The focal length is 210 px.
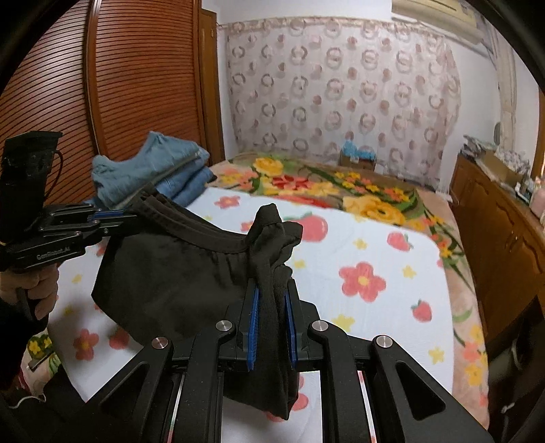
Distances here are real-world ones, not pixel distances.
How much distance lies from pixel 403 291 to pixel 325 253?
0.498ft

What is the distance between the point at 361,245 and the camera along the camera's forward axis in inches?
15.08

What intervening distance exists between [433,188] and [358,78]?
1.180 m

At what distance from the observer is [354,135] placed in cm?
170.9

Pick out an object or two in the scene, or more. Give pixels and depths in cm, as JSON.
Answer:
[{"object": "bed", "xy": [391, 306], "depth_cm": 27.6}, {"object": "floral blanket", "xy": [324, 184], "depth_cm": 114.1}]

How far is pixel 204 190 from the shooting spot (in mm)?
509

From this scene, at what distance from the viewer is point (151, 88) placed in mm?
725

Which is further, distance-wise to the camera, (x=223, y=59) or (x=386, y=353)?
(x=223, y=59)

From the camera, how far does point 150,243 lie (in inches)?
7.47

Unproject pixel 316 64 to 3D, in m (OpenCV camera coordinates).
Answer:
(0.387, -1.474, 1.420)

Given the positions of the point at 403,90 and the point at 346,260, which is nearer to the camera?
the point at 346,260

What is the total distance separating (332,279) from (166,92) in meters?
1.116

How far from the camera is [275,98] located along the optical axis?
1747 millimetres

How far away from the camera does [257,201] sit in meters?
0.462

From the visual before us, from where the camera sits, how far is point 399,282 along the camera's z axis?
0.309 meters

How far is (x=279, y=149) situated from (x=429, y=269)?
6.551 feet

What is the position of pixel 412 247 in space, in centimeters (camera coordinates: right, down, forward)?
(28.1, 2.5, 37.0)

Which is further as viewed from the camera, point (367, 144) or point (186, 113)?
point (367, 144)
